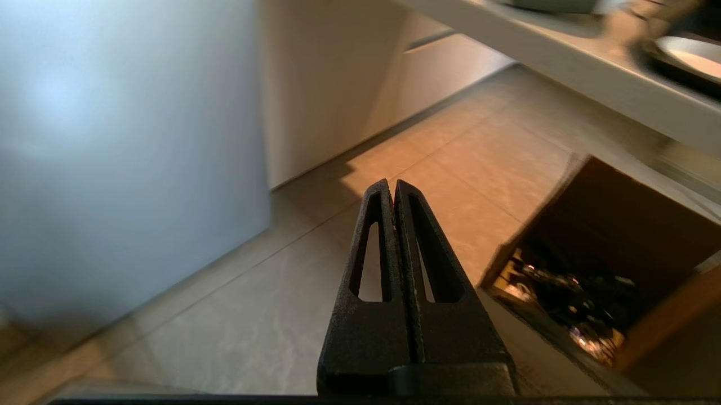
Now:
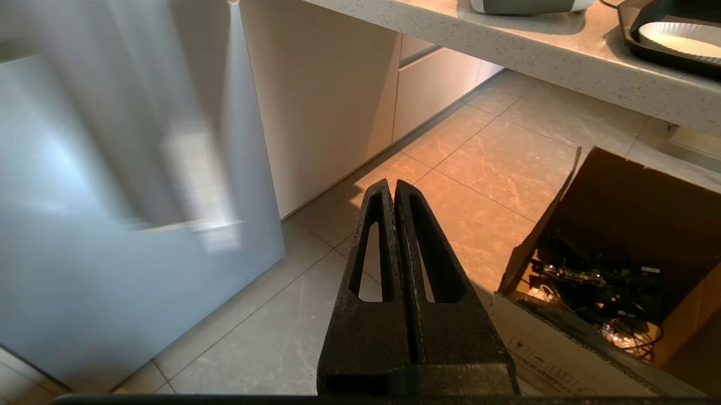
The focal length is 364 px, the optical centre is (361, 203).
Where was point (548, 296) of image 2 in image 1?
[524, 294]
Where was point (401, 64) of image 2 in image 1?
[409, 47]
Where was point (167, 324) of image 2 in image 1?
[145, 282]
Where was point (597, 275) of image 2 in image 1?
[573, 280]
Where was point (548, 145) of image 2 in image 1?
[543, 147]
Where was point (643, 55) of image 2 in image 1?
[660, 69]
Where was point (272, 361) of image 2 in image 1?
[248, 329]
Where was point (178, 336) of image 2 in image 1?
[155, 295]
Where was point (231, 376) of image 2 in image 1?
[206, 339]
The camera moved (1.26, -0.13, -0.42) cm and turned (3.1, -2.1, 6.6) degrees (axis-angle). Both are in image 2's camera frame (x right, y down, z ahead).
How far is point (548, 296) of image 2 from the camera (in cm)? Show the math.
In image 1: (524, 294)
Lens distortion: small
Without the rotation = (524, 294) rotated by (-3.1, 2.1, -6.6) degrees = (554, 296)
Parallax in x = 554 − 548 = 6 px, too small to triangulate
Estimated depth ≈ 106.3 cm
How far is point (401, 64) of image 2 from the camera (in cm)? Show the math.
In image 1: (409, 47)
Lens distortion: small
Without the rotation = (409, 47) rotated by (-3.1, 2.1, -6.6) degrees = (405, 64)
Parallax in x = 405 − 401 = 4 px, too small to triangulate
Estimated depth ≈ 127.9 cm
